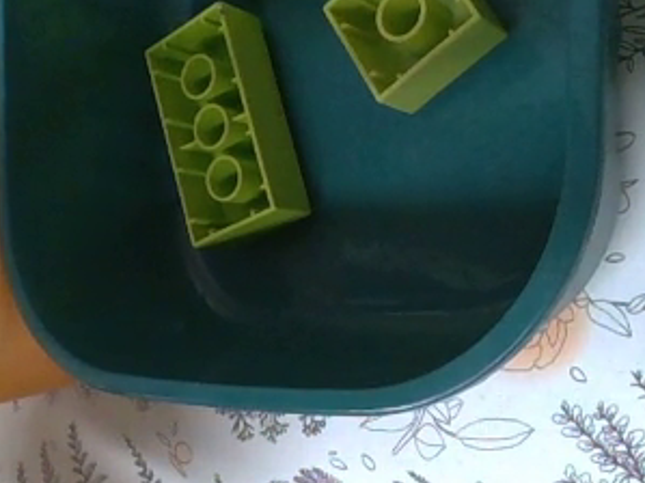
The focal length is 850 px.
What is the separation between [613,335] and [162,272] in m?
0.14

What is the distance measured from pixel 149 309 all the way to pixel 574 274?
0.14 meters

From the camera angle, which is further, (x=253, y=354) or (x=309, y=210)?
(x=309, y=210)

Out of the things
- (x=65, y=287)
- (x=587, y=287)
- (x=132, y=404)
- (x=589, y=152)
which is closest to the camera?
(x=589, y=152)

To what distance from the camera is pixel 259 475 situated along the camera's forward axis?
0.26 metres

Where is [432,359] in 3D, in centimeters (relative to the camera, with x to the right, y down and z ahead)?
(2.3, 2.5, 17.6)

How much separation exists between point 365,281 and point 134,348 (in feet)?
0.22

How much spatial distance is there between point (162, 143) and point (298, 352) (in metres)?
0.10

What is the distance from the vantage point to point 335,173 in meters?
0.25

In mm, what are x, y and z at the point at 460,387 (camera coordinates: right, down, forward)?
(26, 27, 157)

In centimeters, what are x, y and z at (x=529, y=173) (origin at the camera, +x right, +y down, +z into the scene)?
(5.1, -1.6, 21.6)

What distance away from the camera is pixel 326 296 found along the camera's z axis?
0.25 m

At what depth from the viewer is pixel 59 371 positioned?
27.9 cm

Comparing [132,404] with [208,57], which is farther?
[132,404]

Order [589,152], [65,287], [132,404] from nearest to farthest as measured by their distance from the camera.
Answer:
[589,152] → [65,287] → [132,404]

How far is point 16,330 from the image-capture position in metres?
0.24

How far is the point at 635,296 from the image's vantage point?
205 mm

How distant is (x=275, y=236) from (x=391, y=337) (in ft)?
0.17

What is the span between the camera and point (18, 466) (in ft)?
1.07

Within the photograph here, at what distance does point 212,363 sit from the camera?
8.36 inches

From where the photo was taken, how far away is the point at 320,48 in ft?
0.83

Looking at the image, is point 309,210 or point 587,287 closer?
point 587,287
